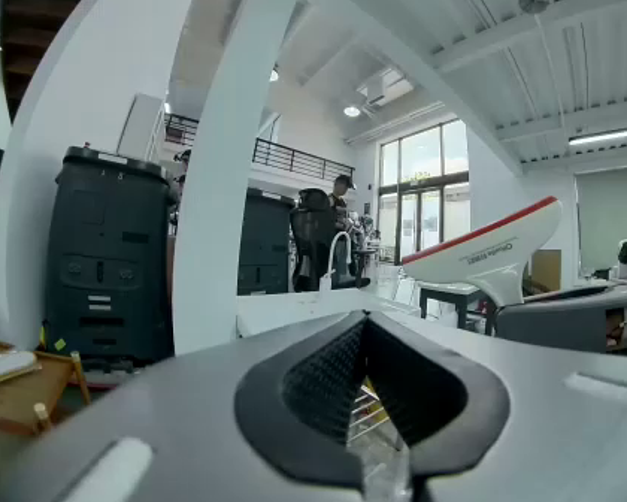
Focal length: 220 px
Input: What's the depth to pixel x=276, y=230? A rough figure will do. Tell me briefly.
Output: The distance between the lens and pixel x=276, y=230 is 1.4 m.
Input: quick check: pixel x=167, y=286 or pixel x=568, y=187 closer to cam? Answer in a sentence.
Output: In this photo, of pixel x=167, y=286 and pixel x=568, y=187, the one closer to the camera is pixel x=167, y=286.
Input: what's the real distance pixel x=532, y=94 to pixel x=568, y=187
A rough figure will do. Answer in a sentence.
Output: Measured point to point, pixel x=532, y=94 and pixel x=568, y=187 are 2.8 m apart.
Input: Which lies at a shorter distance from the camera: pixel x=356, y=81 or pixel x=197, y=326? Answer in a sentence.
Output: Of pixel x=356, y=81 and pixel x=197, y=326, the one in front from the camera's view is pixel x=197, y=326.
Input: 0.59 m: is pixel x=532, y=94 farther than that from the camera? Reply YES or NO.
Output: YES
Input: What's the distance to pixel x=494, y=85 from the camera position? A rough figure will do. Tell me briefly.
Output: Pixel x=494, y=85 lies at roughly 1.5 m from the camera.
